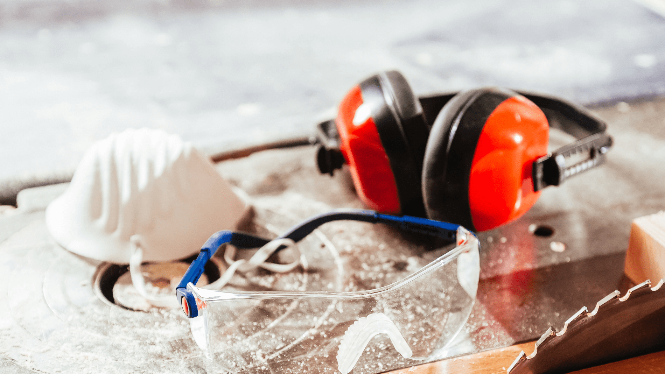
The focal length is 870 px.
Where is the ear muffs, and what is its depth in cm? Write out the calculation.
Pixel: (456, 150)
Edge pixels: (321, 146), (606, 153)
Apparent size = √((606 − 321)² + (153 − 146)²) = 285 px
True size ≈ 16.1 cm
Depth = focal length × true size / apparent size = 870 × 16.1 / 285 = 49.1 cm
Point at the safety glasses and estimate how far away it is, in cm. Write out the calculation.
Pixel: (331, 316)
Edge pixels: (192, 331), (476, 287)
Apparent size = √((476 − 192)² + (331 − 287)²) = 287 px
True size ≈ 14.8 cm
Depth = focal length × true size / apparent size = 870 × 14.8 / 287 = 44.9 cm
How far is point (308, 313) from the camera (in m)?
0.468
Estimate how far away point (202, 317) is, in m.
0.426
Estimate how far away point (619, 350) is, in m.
0.435
